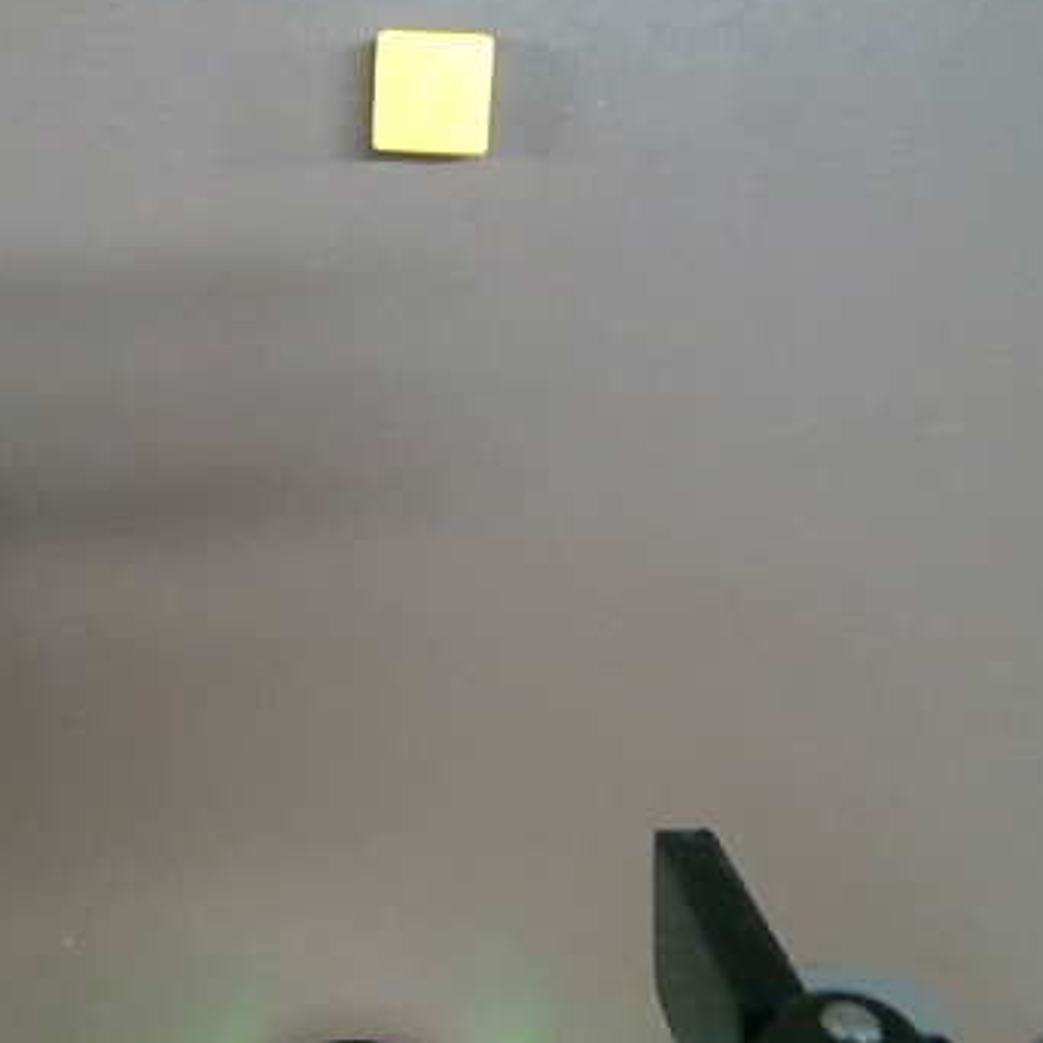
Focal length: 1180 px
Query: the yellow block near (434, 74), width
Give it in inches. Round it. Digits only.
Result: 2
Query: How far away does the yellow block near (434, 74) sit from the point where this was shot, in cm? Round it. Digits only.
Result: 49
